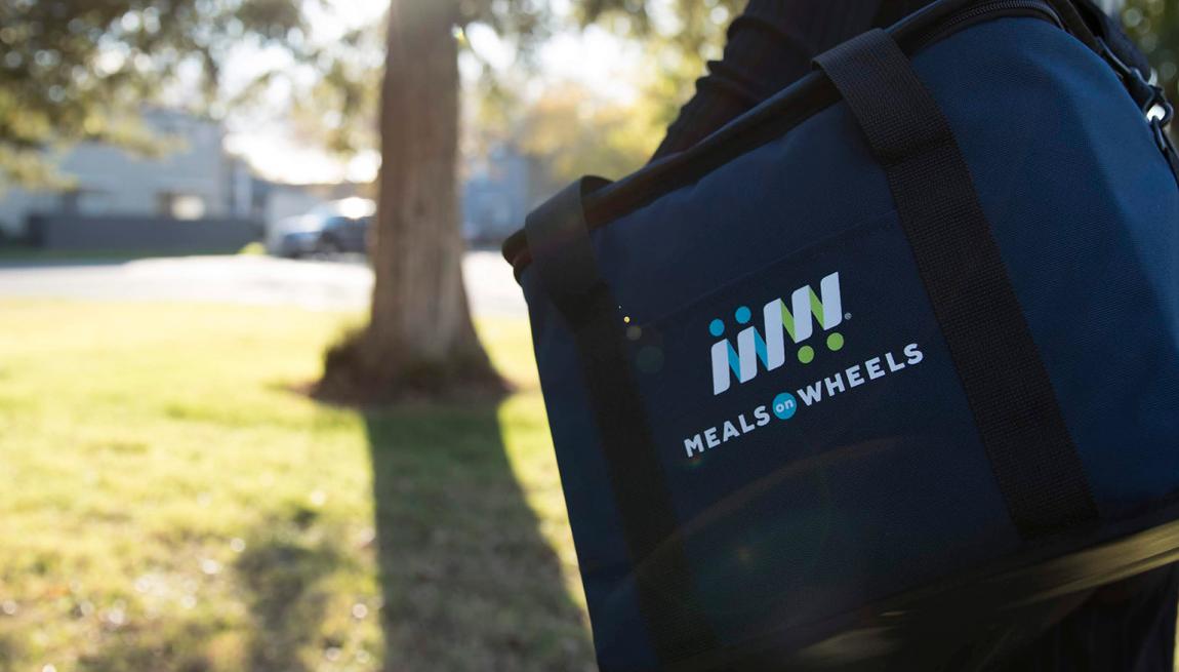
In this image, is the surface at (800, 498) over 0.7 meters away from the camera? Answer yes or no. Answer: Yes
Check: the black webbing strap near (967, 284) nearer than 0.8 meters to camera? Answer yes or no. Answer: No
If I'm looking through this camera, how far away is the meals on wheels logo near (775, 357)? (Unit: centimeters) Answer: Close to 98.6 centimeters.
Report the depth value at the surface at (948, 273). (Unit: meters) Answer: Maybe 0.956 meters.
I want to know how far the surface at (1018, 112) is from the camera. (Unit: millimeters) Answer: It's about 958 millimeters away.
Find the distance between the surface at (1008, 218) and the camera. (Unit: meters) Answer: Estimated at 0.951 meters.
